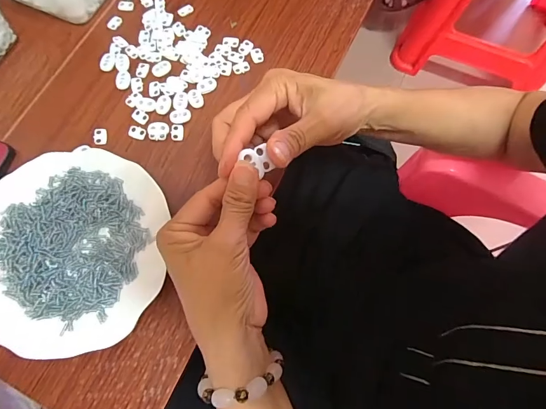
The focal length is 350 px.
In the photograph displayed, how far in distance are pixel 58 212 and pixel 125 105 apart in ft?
0.445

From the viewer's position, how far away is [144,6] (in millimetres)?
428

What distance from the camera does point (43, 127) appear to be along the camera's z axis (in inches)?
14.94

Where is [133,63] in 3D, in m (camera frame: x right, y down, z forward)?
(-0.161, -0.162, 0.400)

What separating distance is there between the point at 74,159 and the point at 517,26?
4.348ft

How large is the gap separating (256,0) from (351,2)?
0.120 m

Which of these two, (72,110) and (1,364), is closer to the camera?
(1,364)

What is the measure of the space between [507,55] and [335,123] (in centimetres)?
86.6

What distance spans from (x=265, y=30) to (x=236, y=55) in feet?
0.165

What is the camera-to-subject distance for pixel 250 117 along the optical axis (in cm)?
24.5

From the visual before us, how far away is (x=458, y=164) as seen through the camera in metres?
0.403

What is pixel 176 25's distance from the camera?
0.420 metres

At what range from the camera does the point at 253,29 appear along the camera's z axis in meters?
0.421

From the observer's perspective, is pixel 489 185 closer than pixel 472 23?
Yes

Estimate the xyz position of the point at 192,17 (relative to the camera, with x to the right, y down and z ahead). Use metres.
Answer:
(-0.098, -0.226, 0.424)

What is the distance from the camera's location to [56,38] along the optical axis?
410 mm

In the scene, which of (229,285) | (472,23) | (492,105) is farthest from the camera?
(472,23)

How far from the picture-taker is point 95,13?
41.6 centimetres

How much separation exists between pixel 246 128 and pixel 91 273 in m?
0.203

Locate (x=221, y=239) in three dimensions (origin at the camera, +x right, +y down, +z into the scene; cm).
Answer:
(-3.2, 2.1, 21.3)

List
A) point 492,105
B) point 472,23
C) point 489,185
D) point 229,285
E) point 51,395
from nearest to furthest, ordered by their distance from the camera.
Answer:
1. point 229,285
2. point 51,395
3. point 492,105
4. point 489,185
5. point 472,23

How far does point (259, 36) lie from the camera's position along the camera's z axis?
0.418 metres

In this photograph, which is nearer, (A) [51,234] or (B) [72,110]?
(A) [51,234]
